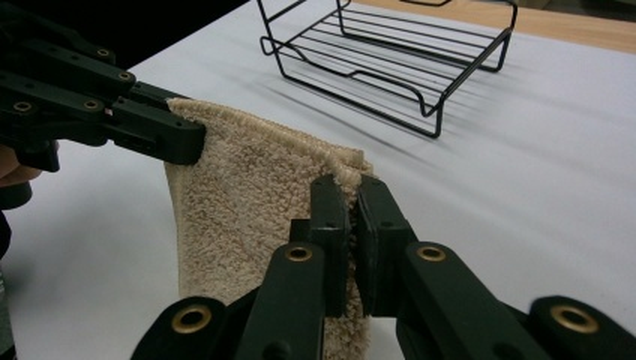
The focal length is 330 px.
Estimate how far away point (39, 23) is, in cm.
16.0
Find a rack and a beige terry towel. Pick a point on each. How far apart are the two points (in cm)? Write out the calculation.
Rack: at (387, 63), depth ≈ 35.2 cm
Beige terry towel: at (239, 192), depth ≈ 15.4 cm
Gap in the image plane ≈ 17.4 cm
Depth gap = 35.2 − 15.4 = 19.8 cm
Straight-line distance = √(gap in the image plane² + depth gap²) = √(17.4² + 19.8²) = 26.4 cm
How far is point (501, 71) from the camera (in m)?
0.307
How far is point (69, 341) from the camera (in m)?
0.216
